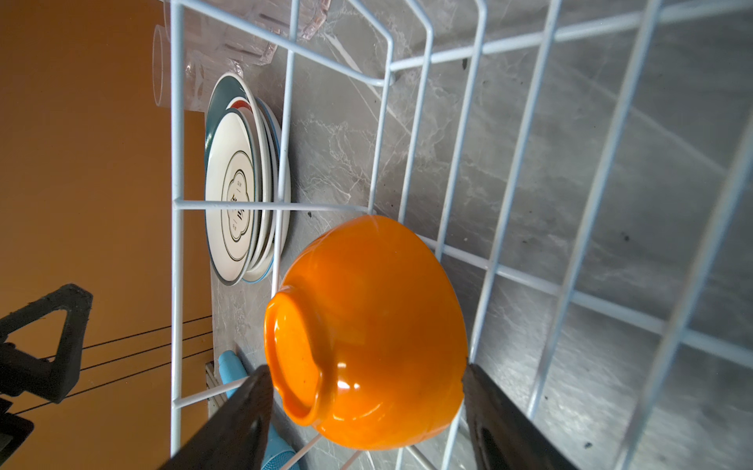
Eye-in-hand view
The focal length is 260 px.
Q1. Need to align with the rack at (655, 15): what's my horizontal and vertical correction?
A1. 10.0cm right; 10.8cm up.

Q2. Lateral offset, tool tip to the glossy orange bowl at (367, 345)?
A2. 0.1cm right.

Q3. Is the rack beyond where the jaws end up after a 3cm advance along their pointing direction? Return a boolean.
A3. True

Q4. How much approach distance remains between the fingertips and the glossy orange bowl?
A4. Around 1.0cm.

